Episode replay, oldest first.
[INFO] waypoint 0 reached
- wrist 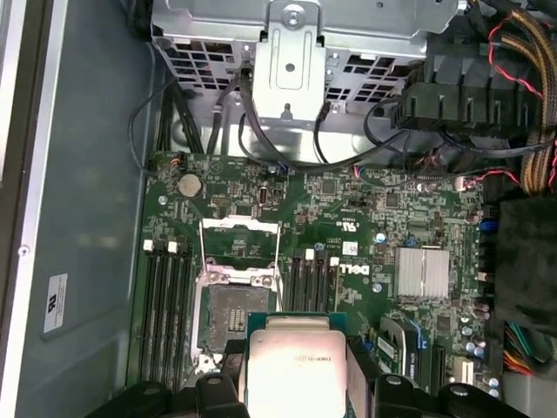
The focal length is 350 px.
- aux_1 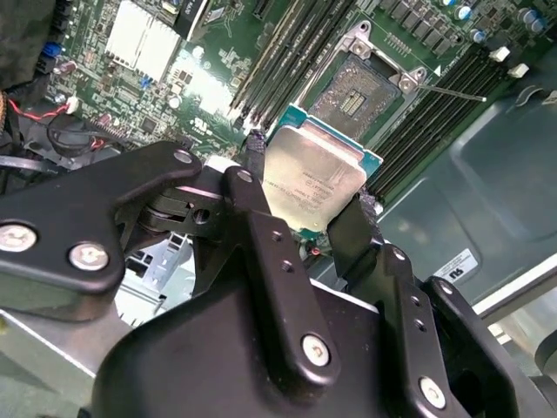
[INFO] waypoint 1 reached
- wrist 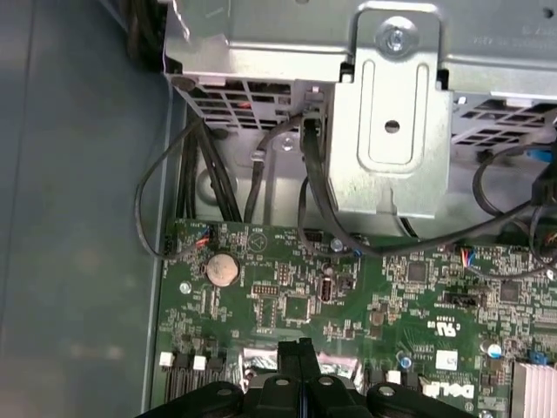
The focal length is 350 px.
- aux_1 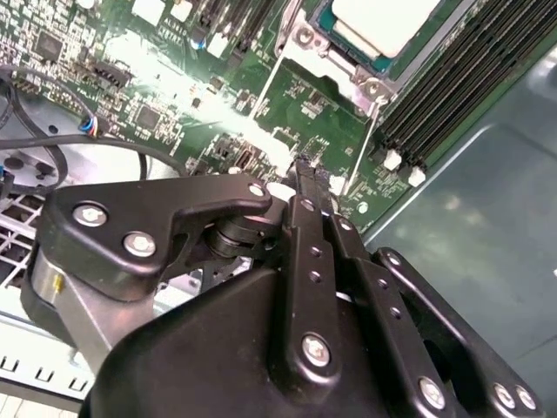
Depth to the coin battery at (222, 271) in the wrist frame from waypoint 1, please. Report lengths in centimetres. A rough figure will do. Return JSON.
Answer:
{"answer_cm": 22}
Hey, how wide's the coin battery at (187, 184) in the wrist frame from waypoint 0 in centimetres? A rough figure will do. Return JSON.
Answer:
{"answer_cm": 2}
